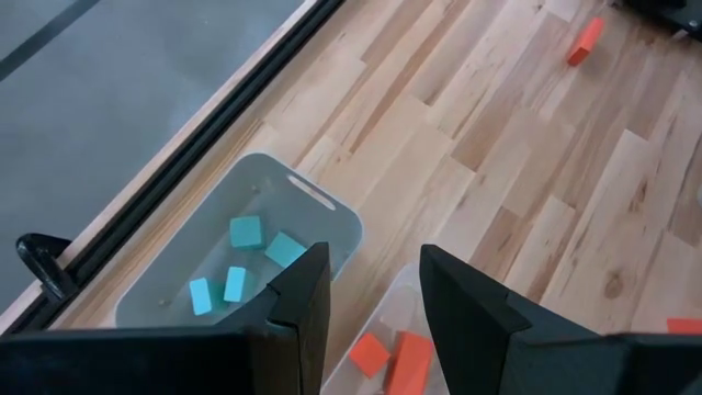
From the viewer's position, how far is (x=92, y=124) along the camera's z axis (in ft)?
4.39

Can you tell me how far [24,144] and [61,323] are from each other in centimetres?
136.3

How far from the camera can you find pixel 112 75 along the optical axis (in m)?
1.40

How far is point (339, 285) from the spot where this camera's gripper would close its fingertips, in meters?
0.28

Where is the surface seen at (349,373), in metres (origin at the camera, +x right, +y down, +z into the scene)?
(-0.004, 0.175, 0.357)

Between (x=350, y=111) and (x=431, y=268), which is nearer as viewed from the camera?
(x=431, y=268)

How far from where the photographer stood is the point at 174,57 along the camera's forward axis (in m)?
1.44

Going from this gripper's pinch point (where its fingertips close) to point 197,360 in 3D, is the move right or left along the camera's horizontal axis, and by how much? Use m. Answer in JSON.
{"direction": "left", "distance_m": 0.026}

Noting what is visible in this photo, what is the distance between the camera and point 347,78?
18.08 inches

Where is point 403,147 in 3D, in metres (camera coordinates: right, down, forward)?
(0.061, -0.065, 0.436)

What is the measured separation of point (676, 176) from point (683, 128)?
7.4 cm

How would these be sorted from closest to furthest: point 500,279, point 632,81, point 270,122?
1. point 500,279
2. point 270,122
3. point 632,81

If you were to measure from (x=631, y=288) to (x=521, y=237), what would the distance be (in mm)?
135

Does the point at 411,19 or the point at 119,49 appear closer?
the point at 411,19

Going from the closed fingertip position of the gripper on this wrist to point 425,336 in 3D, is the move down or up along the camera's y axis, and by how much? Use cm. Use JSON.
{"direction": "down", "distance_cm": 12.4}

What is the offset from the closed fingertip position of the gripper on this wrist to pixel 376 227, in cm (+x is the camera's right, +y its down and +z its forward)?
(1.6, 1.2, 29.5)

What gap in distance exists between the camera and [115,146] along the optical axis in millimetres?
1317

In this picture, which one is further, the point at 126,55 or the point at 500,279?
the point at 126,55

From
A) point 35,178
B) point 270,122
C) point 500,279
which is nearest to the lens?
point 500,279

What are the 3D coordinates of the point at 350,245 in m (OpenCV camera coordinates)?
(-0.003, 0.047, 0.372)

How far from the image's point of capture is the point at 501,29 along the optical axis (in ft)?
1.64

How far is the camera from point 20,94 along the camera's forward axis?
1.36m

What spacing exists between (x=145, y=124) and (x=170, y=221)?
1.17 m

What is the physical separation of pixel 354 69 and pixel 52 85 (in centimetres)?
151.9

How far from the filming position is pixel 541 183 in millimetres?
433

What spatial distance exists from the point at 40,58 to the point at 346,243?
1725mm

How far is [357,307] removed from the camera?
377mm
